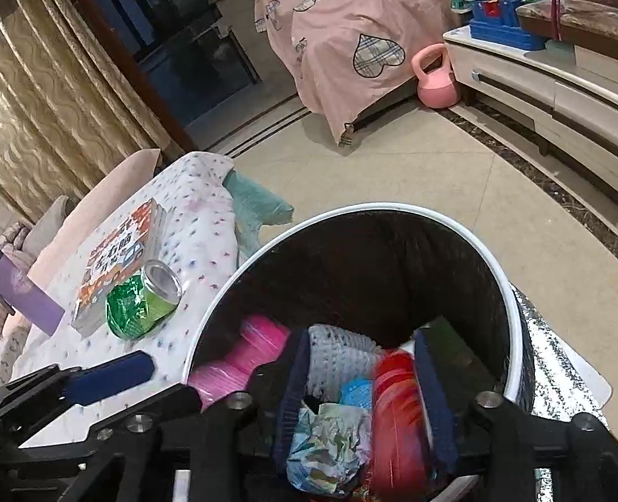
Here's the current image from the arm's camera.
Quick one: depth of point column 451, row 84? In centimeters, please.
112.5
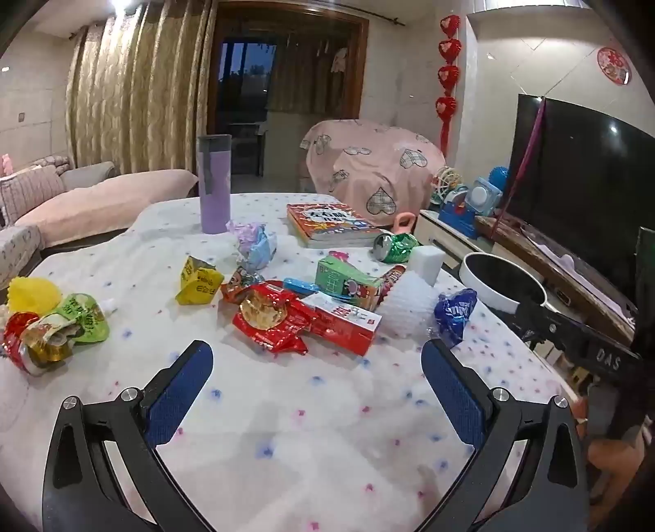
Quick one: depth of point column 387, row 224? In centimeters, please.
160.4
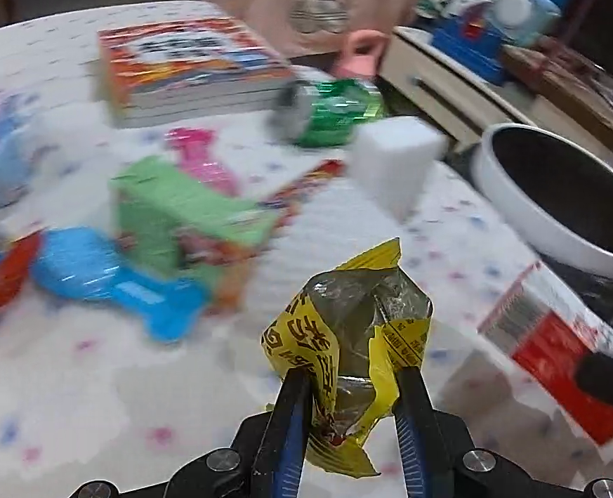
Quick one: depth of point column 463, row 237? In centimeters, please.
29.0
